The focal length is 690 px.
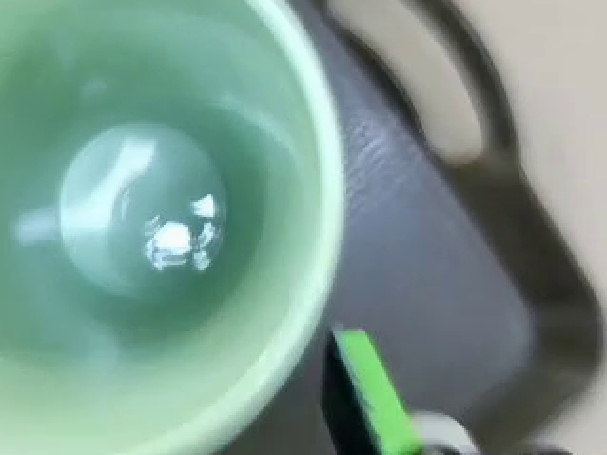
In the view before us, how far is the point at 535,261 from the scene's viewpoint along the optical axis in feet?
0.847

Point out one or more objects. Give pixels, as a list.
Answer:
- cup [46,187]

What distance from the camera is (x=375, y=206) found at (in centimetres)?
26.0

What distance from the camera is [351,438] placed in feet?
0.410

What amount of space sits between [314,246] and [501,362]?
0.198 meters

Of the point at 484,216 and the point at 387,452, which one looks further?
the point at 484,216

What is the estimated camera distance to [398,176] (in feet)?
0.856

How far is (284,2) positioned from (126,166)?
0.292ft

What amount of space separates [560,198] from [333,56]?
0.110 m

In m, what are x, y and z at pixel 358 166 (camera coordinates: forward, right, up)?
(0.259, 0.021, 0.023)

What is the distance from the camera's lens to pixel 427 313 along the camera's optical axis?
0.264 meters

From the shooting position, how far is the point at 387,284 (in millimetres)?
262

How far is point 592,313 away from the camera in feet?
0.825

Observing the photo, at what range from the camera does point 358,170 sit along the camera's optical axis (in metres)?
0.259

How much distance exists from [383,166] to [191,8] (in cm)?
15.2

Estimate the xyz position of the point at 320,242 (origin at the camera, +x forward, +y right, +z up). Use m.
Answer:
(0.095, 0.002, -0.002)

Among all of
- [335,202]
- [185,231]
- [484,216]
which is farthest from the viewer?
[484,216]

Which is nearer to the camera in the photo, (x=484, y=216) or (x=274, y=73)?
(x=274, y=73)
